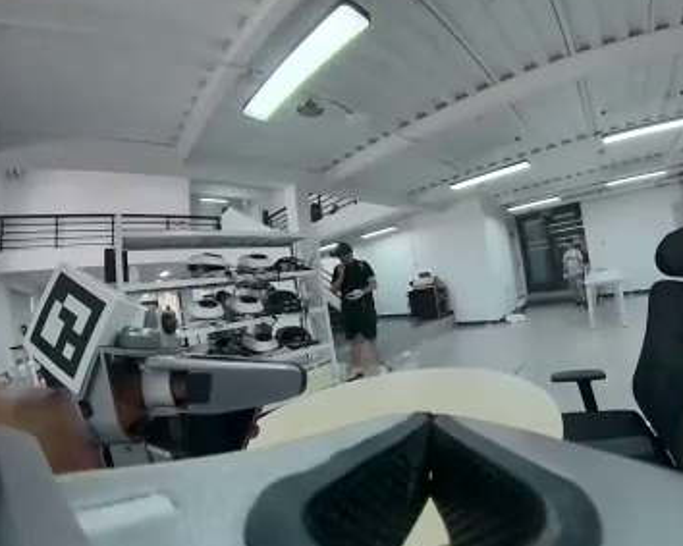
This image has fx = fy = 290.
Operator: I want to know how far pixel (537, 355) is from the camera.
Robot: 9.0 feet
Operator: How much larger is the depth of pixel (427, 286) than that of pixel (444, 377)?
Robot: 13.6 feet
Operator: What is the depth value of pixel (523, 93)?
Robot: 6.2 feet
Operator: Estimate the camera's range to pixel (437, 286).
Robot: 16.8 feet
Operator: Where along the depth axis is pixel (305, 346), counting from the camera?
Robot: 9.9 feet
